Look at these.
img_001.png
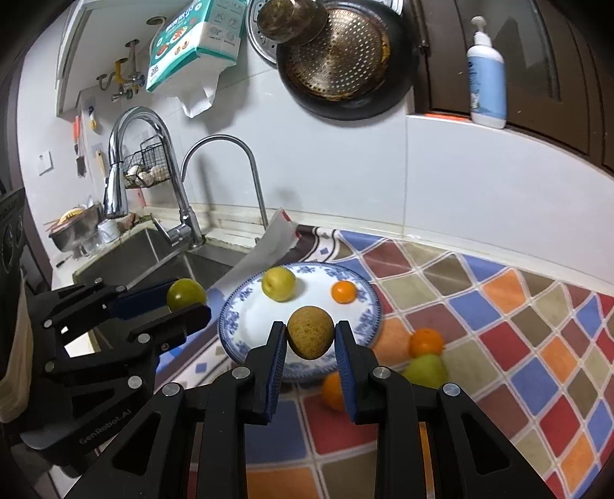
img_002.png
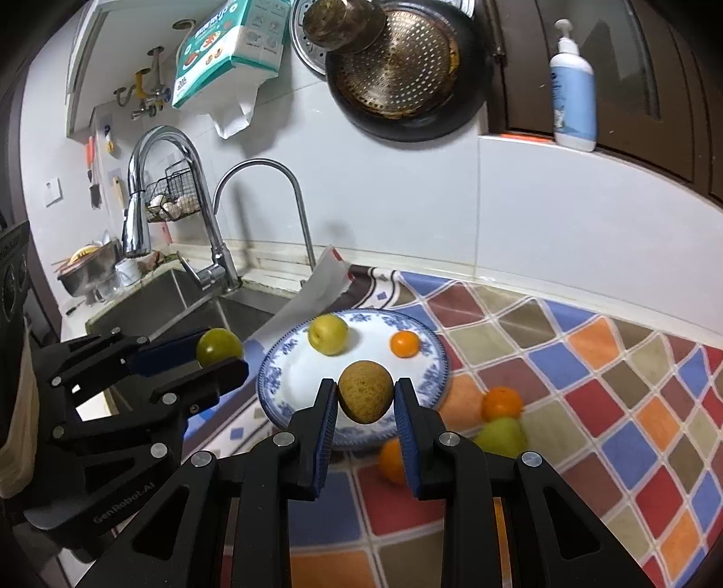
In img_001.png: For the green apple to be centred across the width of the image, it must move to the left.
